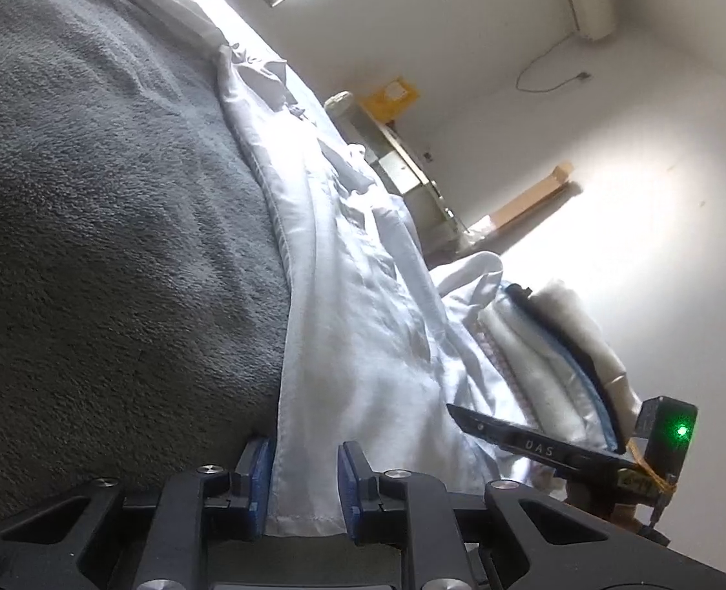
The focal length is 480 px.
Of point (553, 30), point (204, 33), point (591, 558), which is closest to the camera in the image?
point (591, 558)

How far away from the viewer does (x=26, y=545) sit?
5.9 cm

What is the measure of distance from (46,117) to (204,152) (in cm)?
12.0

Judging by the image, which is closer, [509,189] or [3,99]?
[3,99]

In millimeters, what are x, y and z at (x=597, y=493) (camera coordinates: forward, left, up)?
(289, -167, -131)

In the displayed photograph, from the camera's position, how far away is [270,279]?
23.7 centimetres

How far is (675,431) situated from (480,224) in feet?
6.900

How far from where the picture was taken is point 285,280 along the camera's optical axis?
24.9 cm

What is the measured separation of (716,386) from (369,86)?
2.194 metres

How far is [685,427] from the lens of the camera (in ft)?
0.911

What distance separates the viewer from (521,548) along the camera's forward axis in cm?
7.0

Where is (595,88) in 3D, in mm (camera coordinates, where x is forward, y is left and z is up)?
(2419, -1367, 1212)

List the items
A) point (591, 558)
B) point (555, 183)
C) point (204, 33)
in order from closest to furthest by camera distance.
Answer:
point (591, 558) < point (204, 33) < point (555, 183)

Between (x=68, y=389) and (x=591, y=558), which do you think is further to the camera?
(x=68, y=389)

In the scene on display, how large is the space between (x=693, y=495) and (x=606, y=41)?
259.6 cm

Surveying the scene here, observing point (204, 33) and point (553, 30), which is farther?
point (553, 30)

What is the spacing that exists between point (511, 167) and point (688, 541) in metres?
1.963

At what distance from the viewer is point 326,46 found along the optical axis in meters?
2.238

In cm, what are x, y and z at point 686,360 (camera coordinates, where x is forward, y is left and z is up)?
(163.7, -131.4, -22.2)

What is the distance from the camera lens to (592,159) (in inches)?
88.37

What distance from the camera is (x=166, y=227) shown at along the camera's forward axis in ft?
0.569

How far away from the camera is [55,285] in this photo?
0.118m

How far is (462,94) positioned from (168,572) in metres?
3.014
